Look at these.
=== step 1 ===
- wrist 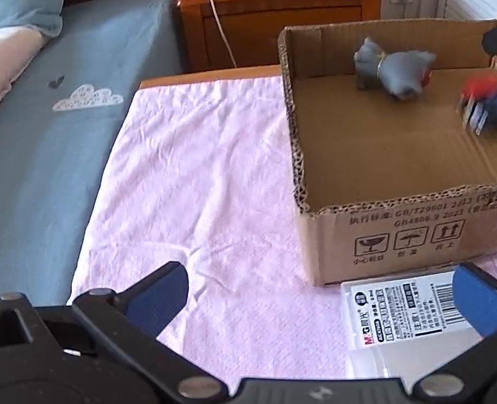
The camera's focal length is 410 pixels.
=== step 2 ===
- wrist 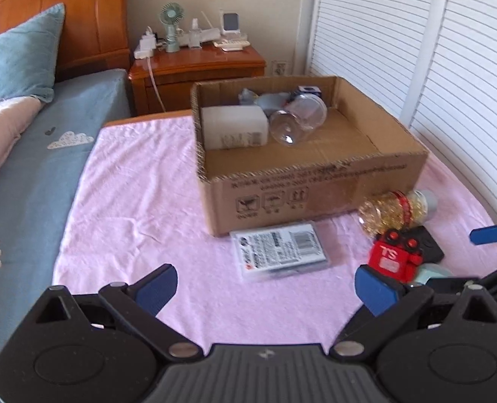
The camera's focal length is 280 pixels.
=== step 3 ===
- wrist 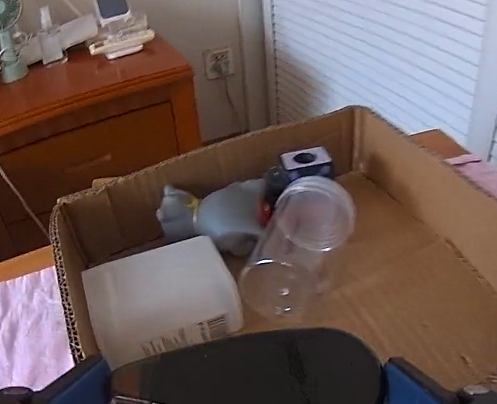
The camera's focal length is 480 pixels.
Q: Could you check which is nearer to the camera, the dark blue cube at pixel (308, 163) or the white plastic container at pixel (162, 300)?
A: The white plastic container.
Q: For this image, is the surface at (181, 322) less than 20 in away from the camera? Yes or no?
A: Yes.
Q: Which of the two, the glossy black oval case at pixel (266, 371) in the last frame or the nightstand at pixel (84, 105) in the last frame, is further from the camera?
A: The nightstand.
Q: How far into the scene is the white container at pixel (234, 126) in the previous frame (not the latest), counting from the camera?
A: 13.7 in.
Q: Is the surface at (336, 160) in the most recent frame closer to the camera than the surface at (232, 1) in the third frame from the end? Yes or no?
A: Yes.
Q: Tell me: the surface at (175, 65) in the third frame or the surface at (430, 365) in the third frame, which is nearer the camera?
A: The surface at (430, 365) in the third frame.
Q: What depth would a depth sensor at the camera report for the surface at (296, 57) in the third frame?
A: 47.6 in.
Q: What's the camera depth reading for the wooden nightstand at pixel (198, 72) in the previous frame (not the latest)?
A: 34.6 in.
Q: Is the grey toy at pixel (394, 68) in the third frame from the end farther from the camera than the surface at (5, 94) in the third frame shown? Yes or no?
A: No.
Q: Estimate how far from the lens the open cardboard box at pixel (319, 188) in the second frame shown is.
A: 10.5 in.
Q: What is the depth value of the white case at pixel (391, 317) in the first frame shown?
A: 9.2 in.
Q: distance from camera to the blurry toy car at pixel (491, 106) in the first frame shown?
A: 11.6 in.
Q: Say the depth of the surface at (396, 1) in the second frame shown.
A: 23.7 in.
